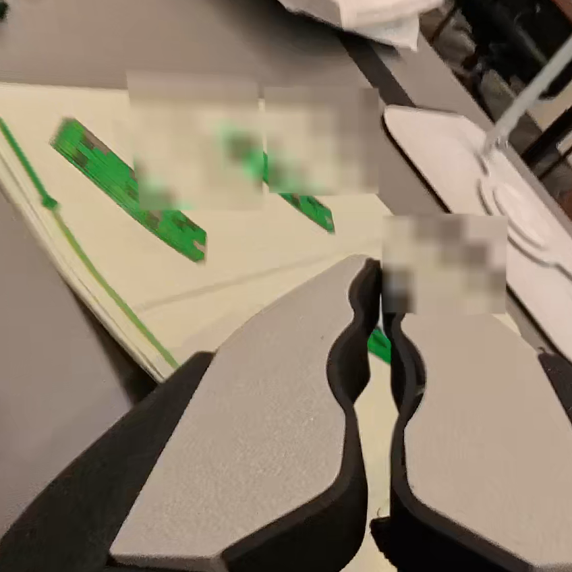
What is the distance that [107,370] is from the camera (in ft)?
0.536

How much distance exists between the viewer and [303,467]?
0.074 meters

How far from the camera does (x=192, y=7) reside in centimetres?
32.5

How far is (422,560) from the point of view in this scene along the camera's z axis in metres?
0.069
